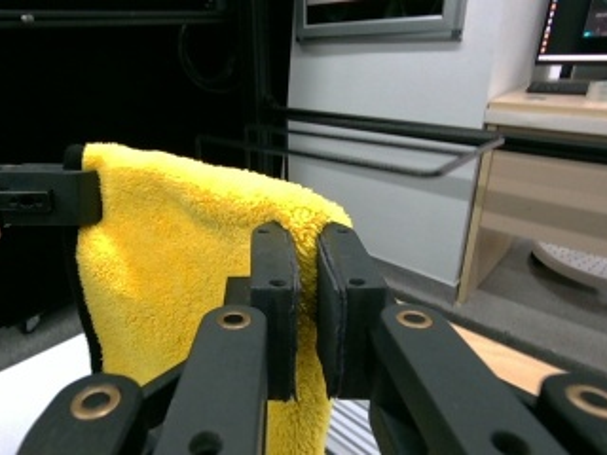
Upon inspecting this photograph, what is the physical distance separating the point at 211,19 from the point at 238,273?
1.415 m

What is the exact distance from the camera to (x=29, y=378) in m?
0.424

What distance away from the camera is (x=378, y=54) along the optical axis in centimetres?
144.4

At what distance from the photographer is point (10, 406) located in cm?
38.9

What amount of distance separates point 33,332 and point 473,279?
1658 millimetres

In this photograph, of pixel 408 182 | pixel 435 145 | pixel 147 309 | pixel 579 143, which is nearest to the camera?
pixel 147 309

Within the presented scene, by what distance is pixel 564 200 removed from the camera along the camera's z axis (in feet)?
4.250

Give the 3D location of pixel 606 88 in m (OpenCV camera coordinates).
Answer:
(0.826, -0.383, 1.208)

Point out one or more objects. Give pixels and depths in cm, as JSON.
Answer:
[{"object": "towel", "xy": [167, 256], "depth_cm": 16.4}]

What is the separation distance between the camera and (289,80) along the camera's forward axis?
5.607 ft

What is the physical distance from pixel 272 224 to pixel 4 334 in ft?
5.725

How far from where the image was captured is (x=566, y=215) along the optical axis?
130.7 cm

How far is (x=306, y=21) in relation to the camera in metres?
1.557

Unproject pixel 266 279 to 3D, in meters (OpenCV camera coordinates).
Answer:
(-0.007, 0.010, 0.078)

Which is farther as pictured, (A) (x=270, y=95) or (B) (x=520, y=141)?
(A) (x=270, y=95)

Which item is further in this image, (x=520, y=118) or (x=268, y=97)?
(x=268, y=97)

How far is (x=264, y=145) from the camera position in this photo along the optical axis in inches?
61.35

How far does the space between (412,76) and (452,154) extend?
0.289m
